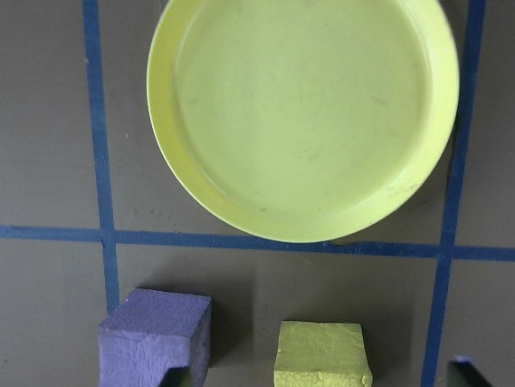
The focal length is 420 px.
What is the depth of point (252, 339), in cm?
31.3
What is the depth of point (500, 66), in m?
0.26
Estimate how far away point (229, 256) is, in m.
0.30
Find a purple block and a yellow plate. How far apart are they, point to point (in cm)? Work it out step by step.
Purple block: at (157, 333), depth ≈ 25.2 cm
Yellow plate: at (303, 113), depth ≈ 26.7 cm
Offset across the image ≈ 16.2 cm
Depth offset = 26.7 - 25.2 = 1.5 cm
Total distance = √(offset across the image² + depth offset²) = √(16.2² + 1.5²) = 16.3 cm
